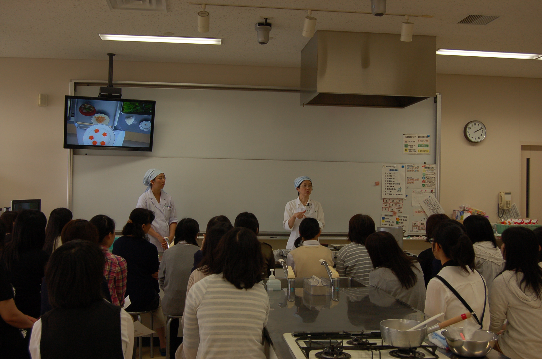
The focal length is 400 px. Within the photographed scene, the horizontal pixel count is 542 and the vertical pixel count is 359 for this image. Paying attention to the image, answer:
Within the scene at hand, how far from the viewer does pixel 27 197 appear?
457 centimetres

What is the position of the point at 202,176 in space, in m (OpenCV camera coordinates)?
(-0.80, -0.03, 4.72)

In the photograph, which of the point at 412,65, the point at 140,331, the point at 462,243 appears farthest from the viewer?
the point at 412,65

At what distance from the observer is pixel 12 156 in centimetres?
456

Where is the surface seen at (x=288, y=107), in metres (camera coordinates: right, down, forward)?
(0.21, -0.86, 4.86)

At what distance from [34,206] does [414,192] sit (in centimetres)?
432

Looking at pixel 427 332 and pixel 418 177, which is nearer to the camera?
pixel 427 332

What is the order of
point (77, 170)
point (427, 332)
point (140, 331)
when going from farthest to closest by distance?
1. point (77, 170)
2. point (140, 331)
3. point (427, 332)

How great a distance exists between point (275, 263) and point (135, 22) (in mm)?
2419

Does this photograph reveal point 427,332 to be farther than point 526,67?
No

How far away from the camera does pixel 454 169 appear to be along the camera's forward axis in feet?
16.8

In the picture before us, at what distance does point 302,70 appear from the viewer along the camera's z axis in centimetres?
395

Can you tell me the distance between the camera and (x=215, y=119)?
15.6ft

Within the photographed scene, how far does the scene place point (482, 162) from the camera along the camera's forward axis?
5191 mm

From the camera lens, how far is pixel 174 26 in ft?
12.0

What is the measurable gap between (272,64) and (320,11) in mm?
1583

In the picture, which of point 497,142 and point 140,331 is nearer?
point 140,331

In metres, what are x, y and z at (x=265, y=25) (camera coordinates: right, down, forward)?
(-0.05, -1.34, 3.52)

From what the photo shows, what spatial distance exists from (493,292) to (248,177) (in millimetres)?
3158

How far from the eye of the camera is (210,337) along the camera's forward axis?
1.67m

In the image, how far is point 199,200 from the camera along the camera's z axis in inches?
186

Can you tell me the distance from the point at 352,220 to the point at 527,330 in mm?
1315

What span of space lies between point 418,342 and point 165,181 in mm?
3677
